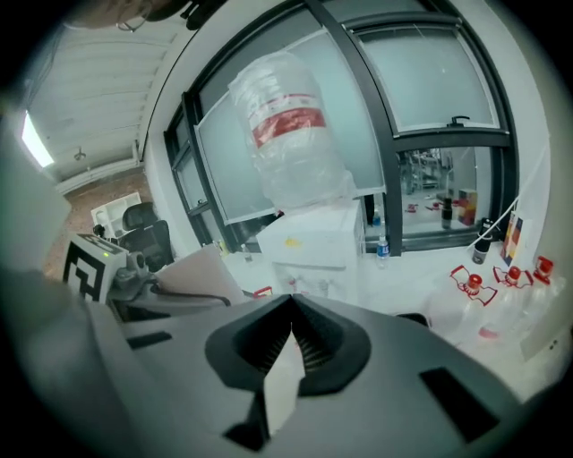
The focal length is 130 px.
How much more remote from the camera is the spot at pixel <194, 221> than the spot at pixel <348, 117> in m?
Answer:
1.348 m.
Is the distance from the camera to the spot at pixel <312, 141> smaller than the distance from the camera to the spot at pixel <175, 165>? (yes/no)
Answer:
Yes.
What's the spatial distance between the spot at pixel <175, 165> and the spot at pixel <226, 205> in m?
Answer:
1.231 m.
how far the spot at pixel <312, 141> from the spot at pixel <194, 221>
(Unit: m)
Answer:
2.334 m.
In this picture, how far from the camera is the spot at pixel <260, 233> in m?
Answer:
0.427 m.
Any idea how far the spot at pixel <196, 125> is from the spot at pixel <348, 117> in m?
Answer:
1.646 m.
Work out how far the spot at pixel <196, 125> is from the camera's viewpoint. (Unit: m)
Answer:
1.182 m.
